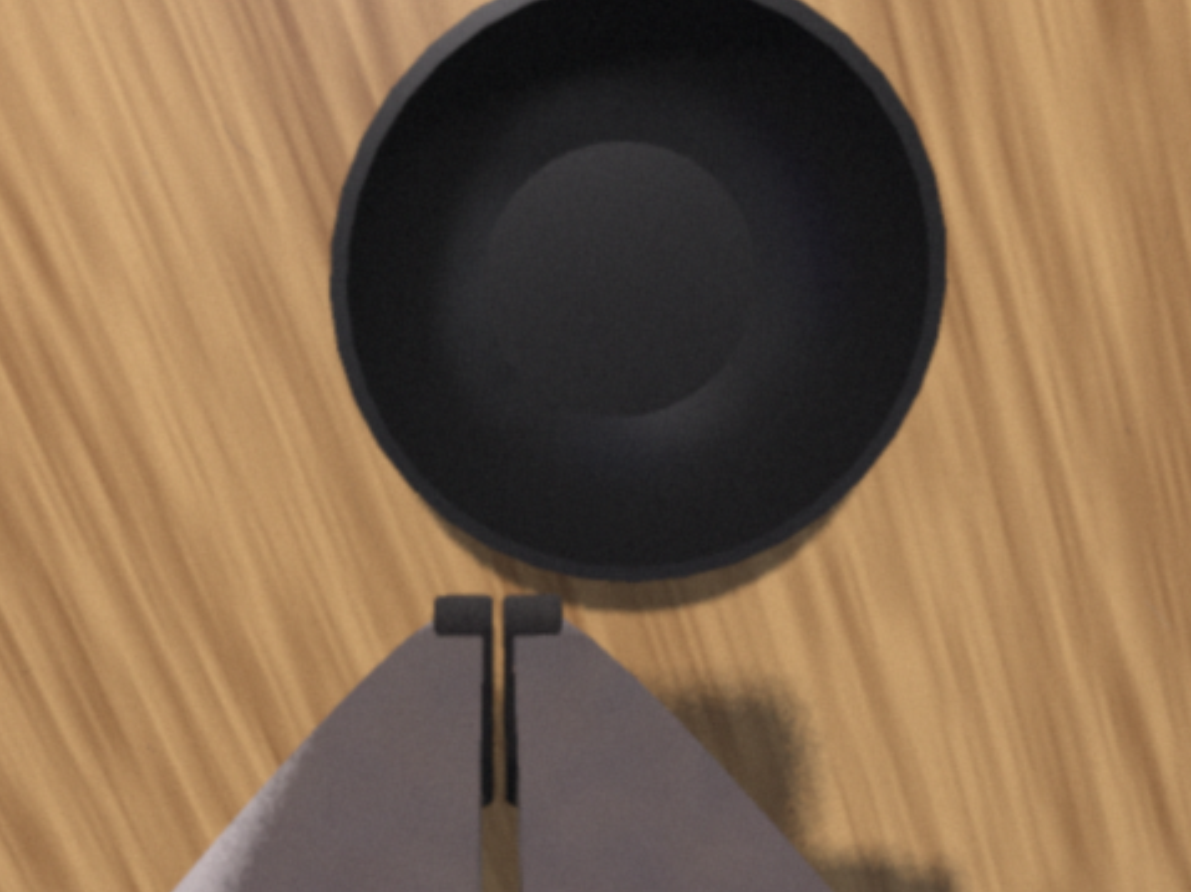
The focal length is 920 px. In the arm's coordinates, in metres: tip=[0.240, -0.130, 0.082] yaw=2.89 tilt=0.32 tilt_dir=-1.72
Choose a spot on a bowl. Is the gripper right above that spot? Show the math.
Bowl: at (639, 270)
Going straight down, the gripper lands at: (508, 481)
Offset right in the picture ~ 0.026 m
Offset up in the picture ~ 0.040 m
Picture right, in the arm's axes = (cos(yaw), sin(yaw)) = (cos(2.89), sin(2.89)) = (-0.969, 0.249)
Picture up, in the arm's axes = (-sin(yaw), cos(yaw)) = (-0.249, -0.969)
Move = offset right * picture right + offset up * picture up = 0.026 * (-0.969, 0.249) + 0.040 * (-0.249, -0.969) = (-0.035, -0.032) m
New position = tip + move = (0.240, -0.130) + (-0.035, -0.032) = (0.205, -0.162) m
Length of the move = sqrt((-0.035)**2 + (-0.032)**2) = 0.047 m
Lined up (within 0.02 m)? 0.047 >= 0.02, so no
